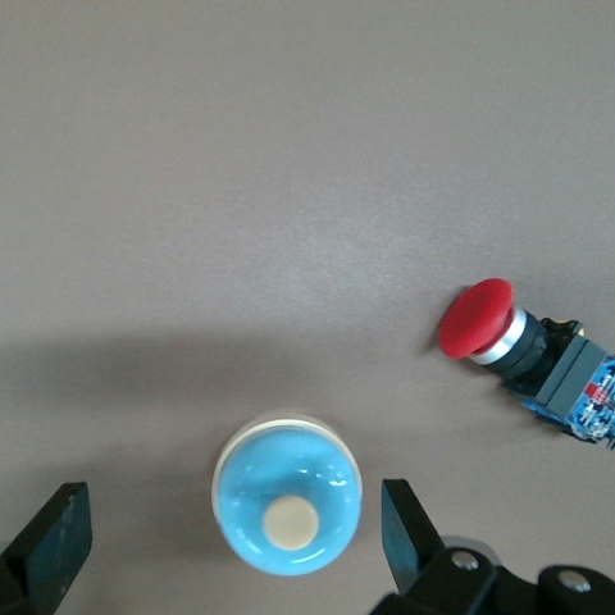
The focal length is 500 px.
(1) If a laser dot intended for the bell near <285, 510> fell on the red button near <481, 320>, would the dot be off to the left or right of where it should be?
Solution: right
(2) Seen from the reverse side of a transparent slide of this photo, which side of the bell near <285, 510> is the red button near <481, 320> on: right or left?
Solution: left
